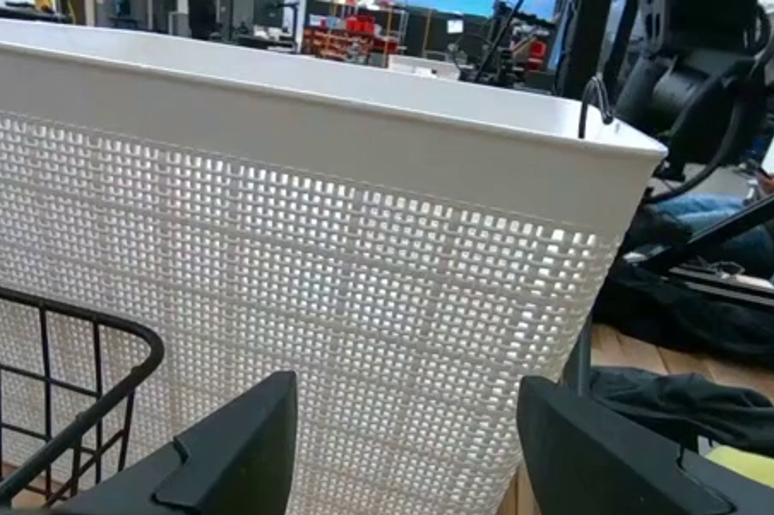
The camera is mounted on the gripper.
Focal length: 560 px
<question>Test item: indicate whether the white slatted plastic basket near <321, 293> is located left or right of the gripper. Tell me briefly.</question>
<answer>The white slatted plastic basket near <321, 293>? left.</answer>
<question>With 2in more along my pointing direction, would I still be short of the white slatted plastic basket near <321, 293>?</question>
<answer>yes</answer>
